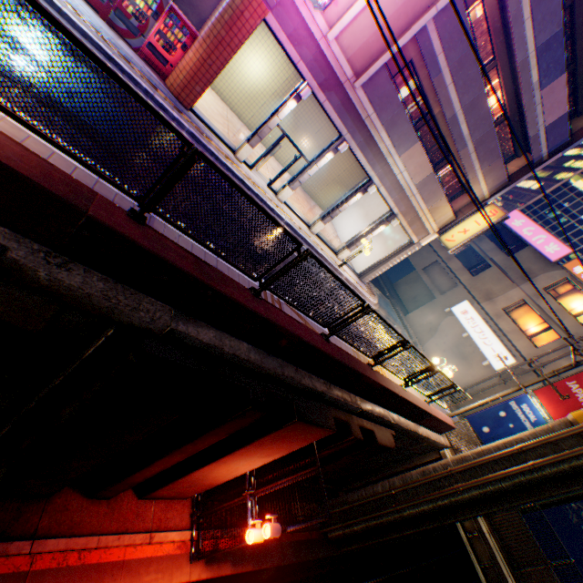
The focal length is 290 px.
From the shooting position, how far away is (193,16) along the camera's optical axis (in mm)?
13375

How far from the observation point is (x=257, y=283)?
7988mm

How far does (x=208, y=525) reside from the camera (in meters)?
8.94

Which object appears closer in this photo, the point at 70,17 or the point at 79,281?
the point at 79,281

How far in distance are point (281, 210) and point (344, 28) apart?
7.19m

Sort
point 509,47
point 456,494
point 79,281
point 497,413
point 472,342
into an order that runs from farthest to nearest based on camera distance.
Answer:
point 472,342 > point 497,413 > point 509,47 > point 456,494 > point 79,281

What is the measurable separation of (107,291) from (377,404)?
26.7ft

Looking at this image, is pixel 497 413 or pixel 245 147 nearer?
pixel 245 147

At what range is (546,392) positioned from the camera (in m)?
19.7

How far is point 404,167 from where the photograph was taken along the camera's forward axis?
582 inches

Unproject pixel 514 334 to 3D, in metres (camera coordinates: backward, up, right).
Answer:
(-21.75, -3.23, 16.62)

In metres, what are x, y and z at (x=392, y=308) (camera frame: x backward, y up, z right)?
(-26.62, -1.54, 9.19)

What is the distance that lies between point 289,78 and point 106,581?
75.4 ft

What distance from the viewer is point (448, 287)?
27.0m

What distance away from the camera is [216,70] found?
35.8 ft

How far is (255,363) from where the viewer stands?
5.57 metres

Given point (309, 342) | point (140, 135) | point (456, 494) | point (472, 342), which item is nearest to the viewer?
point (309, 342)

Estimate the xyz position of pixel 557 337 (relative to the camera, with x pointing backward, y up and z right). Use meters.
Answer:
(-20.55, -3.24, 18.72)

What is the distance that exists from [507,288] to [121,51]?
28.0 m

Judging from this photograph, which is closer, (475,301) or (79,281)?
(79,281)

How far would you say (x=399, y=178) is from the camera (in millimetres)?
15305

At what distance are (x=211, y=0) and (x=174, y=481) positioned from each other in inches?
746

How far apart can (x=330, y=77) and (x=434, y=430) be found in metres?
15.2
